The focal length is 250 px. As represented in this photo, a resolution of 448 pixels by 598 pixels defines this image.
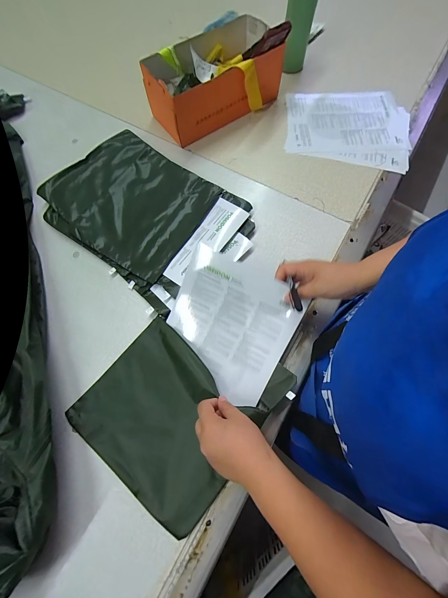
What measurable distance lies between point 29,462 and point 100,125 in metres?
0.722

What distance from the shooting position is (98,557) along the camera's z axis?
14.32 inches

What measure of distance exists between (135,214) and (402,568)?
631 mm

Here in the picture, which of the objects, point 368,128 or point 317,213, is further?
point 368,128

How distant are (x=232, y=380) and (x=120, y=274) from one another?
0.300 meters

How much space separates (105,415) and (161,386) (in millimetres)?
101

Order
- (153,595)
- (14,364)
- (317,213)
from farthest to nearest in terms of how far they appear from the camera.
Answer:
(317,213) > (14,364) > (153,595)

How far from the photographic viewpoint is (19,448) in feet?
1.204

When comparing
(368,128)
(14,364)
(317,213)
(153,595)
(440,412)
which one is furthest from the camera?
(368,128)

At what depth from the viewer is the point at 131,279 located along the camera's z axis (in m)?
0.495

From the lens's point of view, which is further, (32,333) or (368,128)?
(368,128)

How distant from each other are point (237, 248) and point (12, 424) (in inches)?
18.61

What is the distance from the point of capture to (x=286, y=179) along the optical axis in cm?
58.0

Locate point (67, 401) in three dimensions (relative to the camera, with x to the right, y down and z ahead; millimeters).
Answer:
(-267, 174, 425)

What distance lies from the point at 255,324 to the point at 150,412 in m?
0.231

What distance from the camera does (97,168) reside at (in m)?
0.558

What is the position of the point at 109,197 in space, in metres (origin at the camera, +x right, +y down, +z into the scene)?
(-0.246, -0.217, 0.536)

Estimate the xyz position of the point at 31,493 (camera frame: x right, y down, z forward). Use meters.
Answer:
(-0.255, 0.258, 0.331)

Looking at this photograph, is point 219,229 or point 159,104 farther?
point 159,104

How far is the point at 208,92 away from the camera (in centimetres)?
53.8

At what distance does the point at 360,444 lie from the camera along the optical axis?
0.202m

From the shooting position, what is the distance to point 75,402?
0.426 meters

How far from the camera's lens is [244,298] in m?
0.426
